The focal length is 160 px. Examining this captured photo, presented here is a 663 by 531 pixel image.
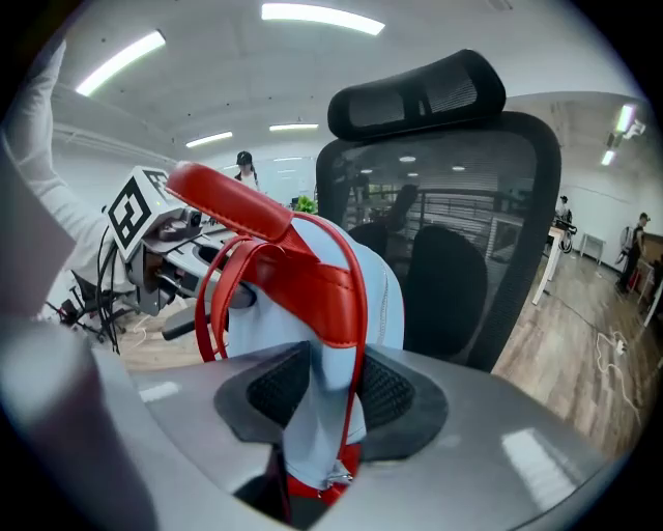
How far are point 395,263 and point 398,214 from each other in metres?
0.095

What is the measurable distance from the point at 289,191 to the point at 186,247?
4.993 metres

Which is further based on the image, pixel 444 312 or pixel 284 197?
pixel 284 197

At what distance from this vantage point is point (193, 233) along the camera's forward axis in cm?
18.5

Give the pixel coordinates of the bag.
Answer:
[383, 290]

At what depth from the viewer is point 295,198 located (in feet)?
14.953

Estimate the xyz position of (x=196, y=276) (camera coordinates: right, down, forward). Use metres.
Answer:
(-0.148, 0.012, 0.141)

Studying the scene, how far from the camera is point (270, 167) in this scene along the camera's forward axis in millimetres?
4097

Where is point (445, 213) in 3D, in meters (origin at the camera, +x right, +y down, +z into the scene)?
(0.184, -0.084, 0.210)

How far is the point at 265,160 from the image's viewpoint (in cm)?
398.0

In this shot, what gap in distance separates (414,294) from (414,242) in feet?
0.317

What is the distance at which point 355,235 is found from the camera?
348mm

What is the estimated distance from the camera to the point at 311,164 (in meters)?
4.330

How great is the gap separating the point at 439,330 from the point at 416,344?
0.065m

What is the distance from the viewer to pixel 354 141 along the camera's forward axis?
30.8 cm

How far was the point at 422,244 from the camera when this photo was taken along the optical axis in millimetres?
249

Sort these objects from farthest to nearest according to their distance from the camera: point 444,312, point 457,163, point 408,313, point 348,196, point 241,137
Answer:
point 241,137 → point 348,196 → point 408,313 → point 444,312 → point 457,163

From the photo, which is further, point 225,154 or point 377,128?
point 225,154
